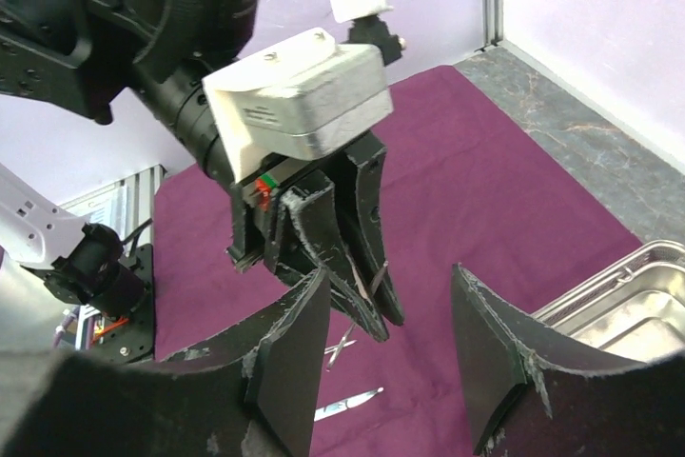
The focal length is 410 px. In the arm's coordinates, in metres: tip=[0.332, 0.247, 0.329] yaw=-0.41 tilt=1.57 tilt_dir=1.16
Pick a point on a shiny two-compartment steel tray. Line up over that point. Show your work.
Shiny two-compartment steel tray: pixel (657, 307)
Where the gripper would land: (445, 454)
Offset right in the image ≈ 0.233 m
Offset up in the image ≈ 0.129 m
Image right, in the arm's axes = (cos(yaw), sin(yaw)) = (cos(-0.41), sin(-0.41)) = (0.917, -0.399)
Image up, in the arm's axes = (-sin(yaw), cos(yaw)) = (0.399, 0.917)
Move = offset right * image right + offset up * image up = 0.233 * (0.917, -0.399) + 0.129 * (0.399, 0.917) = (0.265, 0.025) m
Goal = tip + move = (0.332, 0.247) + (0.265, 0.025) = (0.597, 0.272) m
Distance to move = sqrt(0.265^2 + 0.025^2) = 0.266 m
Lined up to begin with (within 0.02 m)? 0.266 >= 0.02, so no
